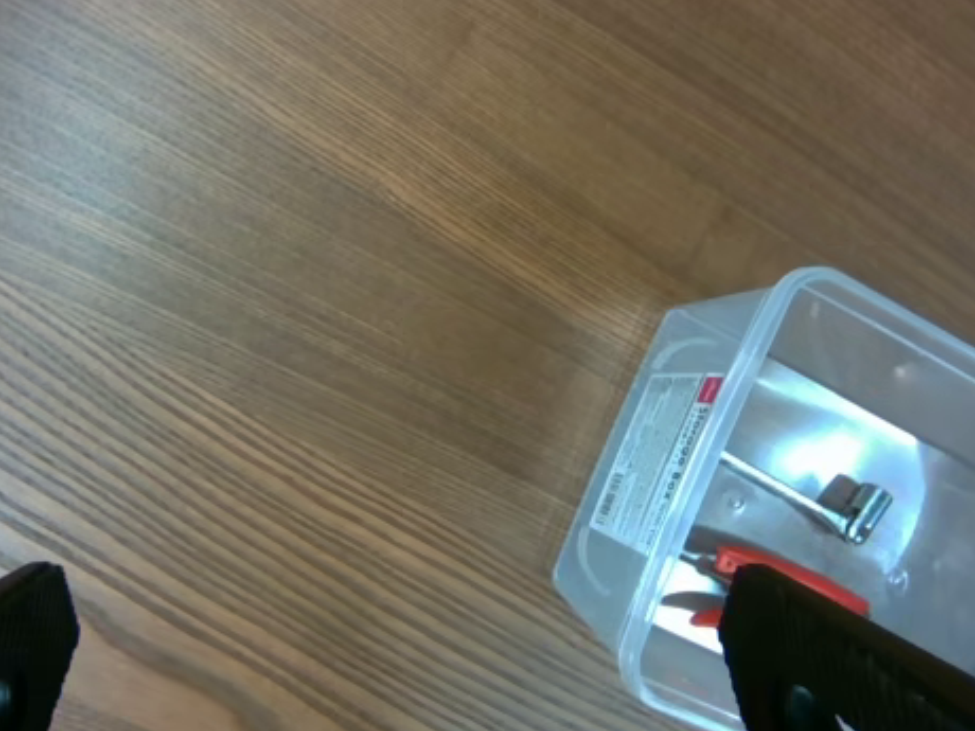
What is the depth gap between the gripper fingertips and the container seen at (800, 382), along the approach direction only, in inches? 10.3 in
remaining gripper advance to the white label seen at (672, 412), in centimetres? 18.9 cm
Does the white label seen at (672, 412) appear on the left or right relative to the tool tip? right
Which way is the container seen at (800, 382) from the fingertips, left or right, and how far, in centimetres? right 21.8 cm
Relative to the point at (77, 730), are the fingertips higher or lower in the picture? higher
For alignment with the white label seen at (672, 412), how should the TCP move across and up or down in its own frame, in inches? right 4.7 in; down 3.3 in
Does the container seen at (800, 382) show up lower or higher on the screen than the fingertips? higher
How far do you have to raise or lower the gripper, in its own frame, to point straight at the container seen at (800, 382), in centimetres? down 10.8 cm
